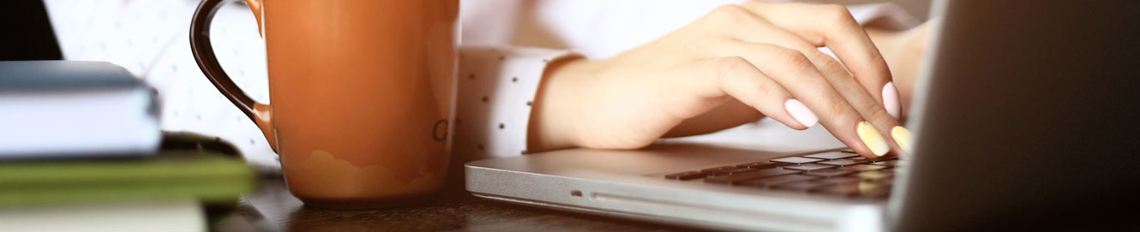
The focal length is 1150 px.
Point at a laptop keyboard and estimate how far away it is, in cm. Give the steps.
Pixel: (806, 175)
Opposite edges: (665, 175), (904, 163)
Apparent size = √((904 - 665)² + (175 - 163)²) = 239 px
Actual size ≈ 12.0 cm
Distance = focal length · actual size / apparent size = 1150 · 12.0 / 239 = 57.7 cm
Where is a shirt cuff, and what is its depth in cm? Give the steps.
Pixel: (497, 98)
Opposite edges: (470, 159), (520, 47)
Apparent size = √((520 - 470)² + (159 - 47)²) = 123 px
Actual size ≈ 8.8 cm
Distance = focal length · actual size / apparent size = 1150 · 8.8 / 123 = 82.3 cm
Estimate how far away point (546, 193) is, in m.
0.60
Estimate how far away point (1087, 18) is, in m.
0.50
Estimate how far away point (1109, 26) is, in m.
0.52
